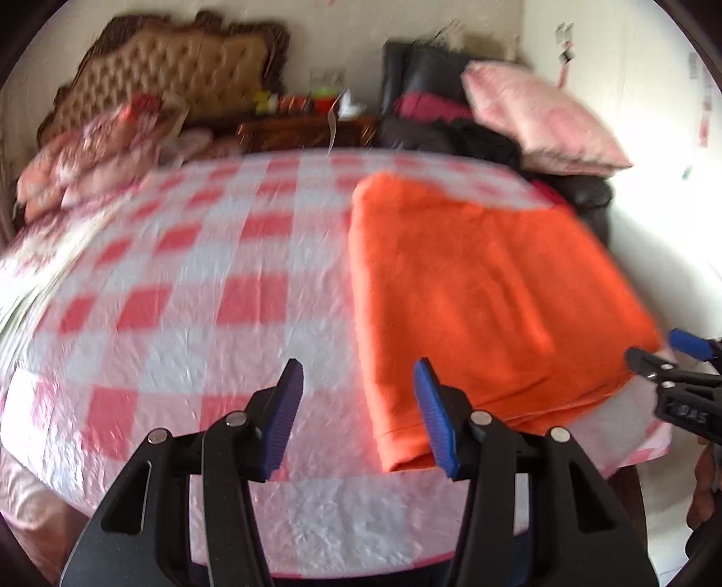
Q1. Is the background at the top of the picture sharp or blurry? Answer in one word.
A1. Blurry

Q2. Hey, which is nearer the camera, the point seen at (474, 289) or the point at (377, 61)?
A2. The point seen at (474, 289).

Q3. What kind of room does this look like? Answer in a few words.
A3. A bedroom

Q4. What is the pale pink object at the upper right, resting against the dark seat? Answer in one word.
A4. Pillow

